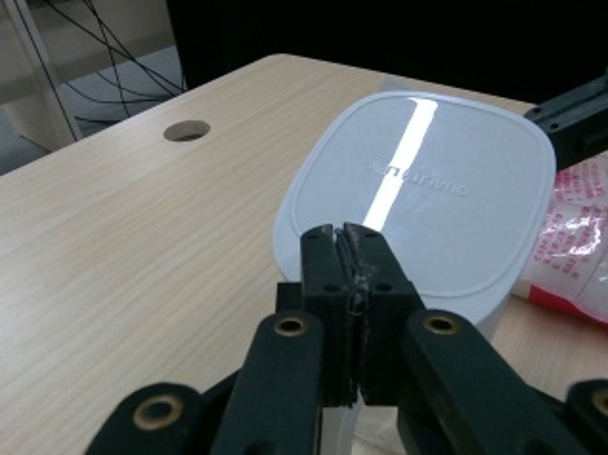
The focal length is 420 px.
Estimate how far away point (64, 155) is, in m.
0.41
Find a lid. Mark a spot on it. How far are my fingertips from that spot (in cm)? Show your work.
Where the fingertips would meet: at (341, 257), depth: about 11.4 cm
Lid: at (429, 167), depth: about 12.7 cm
Ahead = object depth - fingertip depth = 12.7 - 11.4 = 1.3 cm
Right of the fingertips: about 2.8 cm
Down from the fingertips: about -2.7 cm
Total distance = sqrt(ahead^2 + right^2 + down^2) = sqrt(1.3^2 + 2.8^2 + (-2.7)^2) = 4.1 cm
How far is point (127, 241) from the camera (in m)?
0.30
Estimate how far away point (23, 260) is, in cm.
29.1
